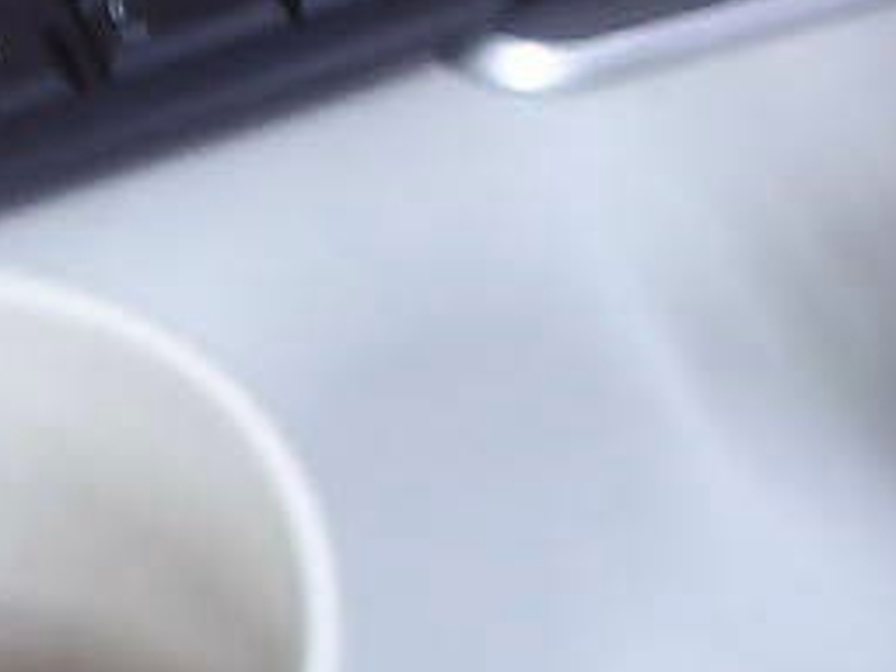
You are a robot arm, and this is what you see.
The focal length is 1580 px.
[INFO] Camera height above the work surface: 239 mm.
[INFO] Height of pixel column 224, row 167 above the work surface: 0 mm.
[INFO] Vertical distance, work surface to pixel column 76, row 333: 120 mm.
